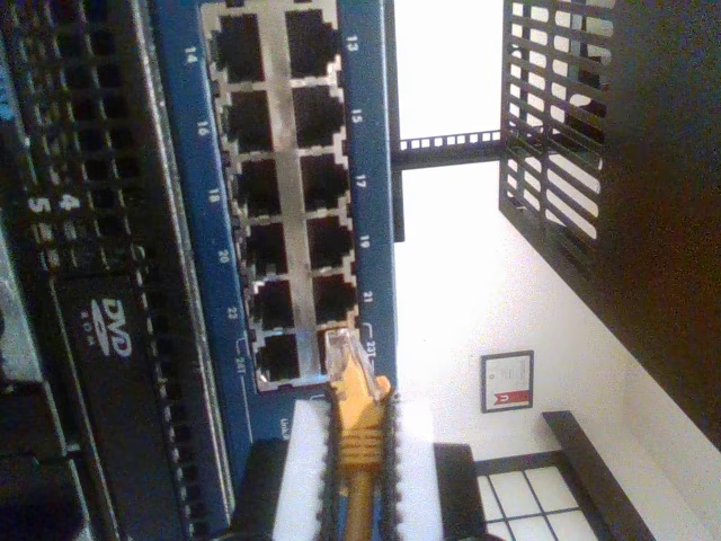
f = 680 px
closest between the surface at (535, 281) and the surface at (373, 100) = surface at (373, 100)
camera depth of the surface at (261, 45) (inches) = 5.3
the surface at (89, 18)-the surface at (444, 78) closer to camera = surface at (89, 18)
the surface at (524, 89) depth from viewpoint (inches) = 19.8
